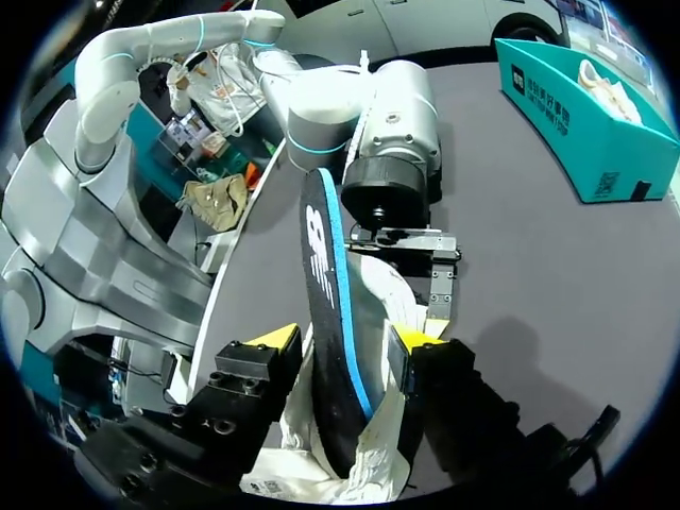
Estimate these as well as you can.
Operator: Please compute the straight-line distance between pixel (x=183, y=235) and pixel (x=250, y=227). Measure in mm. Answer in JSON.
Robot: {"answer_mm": 735}
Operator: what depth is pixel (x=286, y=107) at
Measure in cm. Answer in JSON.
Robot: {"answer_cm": 32.5}
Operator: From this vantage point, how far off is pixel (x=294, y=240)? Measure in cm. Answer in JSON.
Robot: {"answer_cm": 36.1}
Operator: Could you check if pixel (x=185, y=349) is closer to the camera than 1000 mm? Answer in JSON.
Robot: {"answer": true}
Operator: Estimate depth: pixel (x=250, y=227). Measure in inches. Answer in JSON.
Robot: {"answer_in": 17.7}
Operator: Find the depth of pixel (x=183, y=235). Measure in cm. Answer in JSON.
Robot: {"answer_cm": 89.5}
